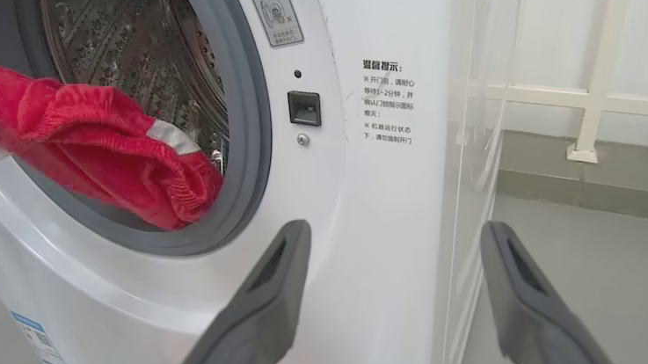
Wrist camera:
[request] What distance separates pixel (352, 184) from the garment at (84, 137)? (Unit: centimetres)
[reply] 17.0 centimetres
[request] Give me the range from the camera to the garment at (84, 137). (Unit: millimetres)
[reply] 287 millimetres
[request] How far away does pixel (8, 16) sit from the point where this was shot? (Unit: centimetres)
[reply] 42.4 centimetres
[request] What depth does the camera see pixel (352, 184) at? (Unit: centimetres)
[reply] 26.8 centimetres
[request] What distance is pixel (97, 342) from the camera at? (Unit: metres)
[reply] 0.549 metres
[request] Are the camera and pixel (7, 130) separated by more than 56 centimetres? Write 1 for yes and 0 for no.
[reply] 0
